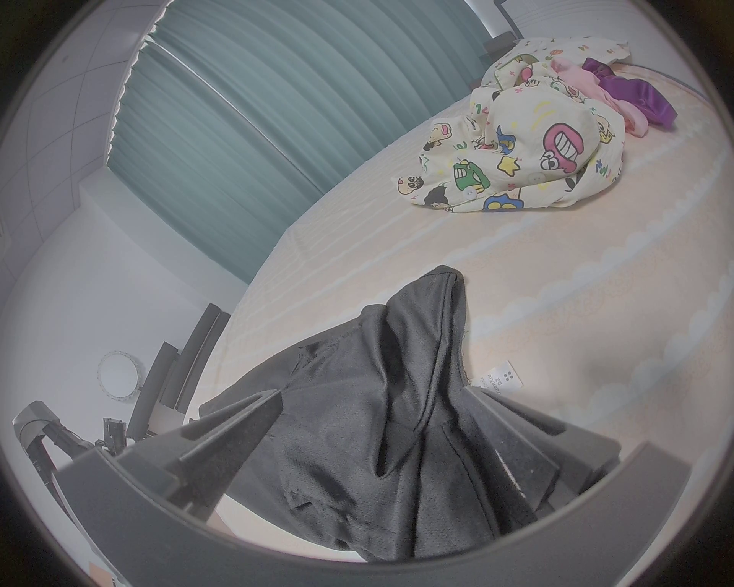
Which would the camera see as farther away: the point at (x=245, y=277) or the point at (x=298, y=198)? the point at (x=245, y=277)
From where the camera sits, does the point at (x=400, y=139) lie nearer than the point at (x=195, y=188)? yes
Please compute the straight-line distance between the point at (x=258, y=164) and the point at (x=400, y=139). 1.22 m
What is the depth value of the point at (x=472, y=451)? 0.08 m
